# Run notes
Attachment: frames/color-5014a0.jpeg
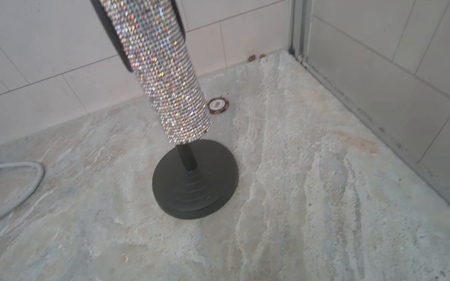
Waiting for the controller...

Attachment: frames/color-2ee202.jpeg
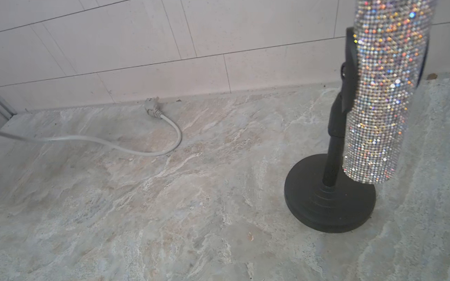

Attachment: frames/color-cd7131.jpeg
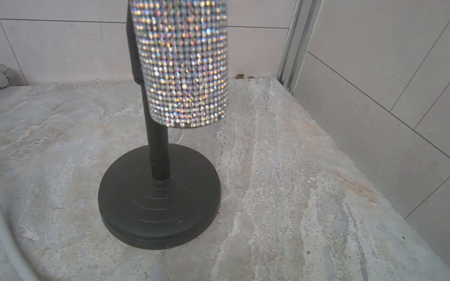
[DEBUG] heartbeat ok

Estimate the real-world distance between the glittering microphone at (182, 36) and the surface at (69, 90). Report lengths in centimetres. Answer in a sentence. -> Going straight from the glittering microphone at (182, 36) to the surface at (69, 90) covers 33.2 cm.
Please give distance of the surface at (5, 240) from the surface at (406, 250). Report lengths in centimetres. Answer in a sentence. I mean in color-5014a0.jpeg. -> From the surface at (5, 240) to the surface at (406, 250) it is 46.8 cm.
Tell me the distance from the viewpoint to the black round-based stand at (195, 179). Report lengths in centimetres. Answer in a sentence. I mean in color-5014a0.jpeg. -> The camera sees the black round-based stand at (195, 179) at a depth of 28.2 cm.
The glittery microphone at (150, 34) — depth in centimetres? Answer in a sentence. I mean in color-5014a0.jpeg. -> Seen from the camera, the glittery microphone at (150, 34) lies at a depth of 13.7 cm.
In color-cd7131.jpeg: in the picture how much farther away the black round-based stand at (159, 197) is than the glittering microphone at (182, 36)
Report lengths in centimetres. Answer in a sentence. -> The distance from the camera to the black round-based stand at (159, 197) exceeds that to the glittering microphone at (182, 36) by 11.0 cm.
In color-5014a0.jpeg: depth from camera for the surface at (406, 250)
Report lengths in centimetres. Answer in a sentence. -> From where the picture was taken, the surface at (406, 250) is about 20.8 cm away.
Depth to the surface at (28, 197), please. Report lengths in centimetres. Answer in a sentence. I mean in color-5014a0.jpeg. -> In camera coordinates, the surface at (28, 197) has a depth of 34.1 cm.
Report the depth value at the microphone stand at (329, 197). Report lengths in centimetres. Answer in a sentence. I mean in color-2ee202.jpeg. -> The microphone stand at (329, 197) lies at roughly 29.8 cm from the camera.
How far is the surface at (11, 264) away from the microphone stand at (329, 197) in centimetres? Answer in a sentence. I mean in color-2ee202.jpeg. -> The vector from the surface at (11, 264) to the microphone stand at (329, 197) has a length of 50.5 cm.
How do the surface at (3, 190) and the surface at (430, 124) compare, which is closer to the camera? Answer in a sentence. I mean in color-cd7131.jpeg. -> Of the surface at (3, 190) and the surface at (430, 124), nearest the camera position is the surface at (3, 190).
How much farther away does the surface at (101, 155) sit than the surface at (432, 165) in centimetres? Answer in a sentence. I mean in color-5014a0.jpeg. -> The front-to-back separation from the surface at (432, 165) back to the surface at (101, 155) is 7.1 cm.
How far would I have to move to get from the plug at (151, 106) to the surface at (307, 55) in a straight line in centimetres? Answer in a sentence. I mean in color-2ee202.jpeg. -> Taking depth into account, the plug at (151, 106) and the surface at (307, 55) are 34.9 cm apart.
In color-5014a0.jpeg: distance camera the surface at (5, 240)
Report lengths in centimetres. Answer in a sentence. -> The camera sees the surface at (5, 240) at a depth of 29.4 cm.
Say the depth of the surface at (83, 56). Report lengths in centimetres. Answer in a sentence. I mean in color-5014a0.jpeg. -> Seen from the camera, the surface at (83, 56) lies at a depth of 42.7 cm.
